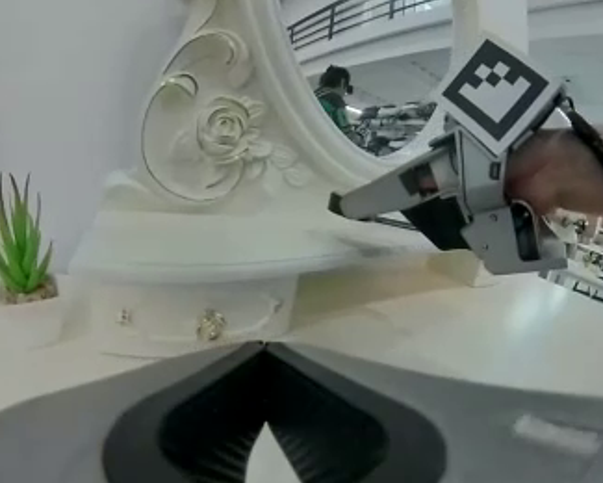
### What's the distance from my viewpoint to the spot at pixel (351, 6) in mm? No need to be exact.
3518 mm

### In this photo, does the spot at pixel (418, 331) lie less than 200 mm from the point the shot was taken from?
Nope

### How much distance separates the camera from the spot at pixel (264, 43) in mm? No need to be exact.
253 mm

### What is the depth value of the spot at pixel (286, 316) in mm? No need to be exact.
264 mm

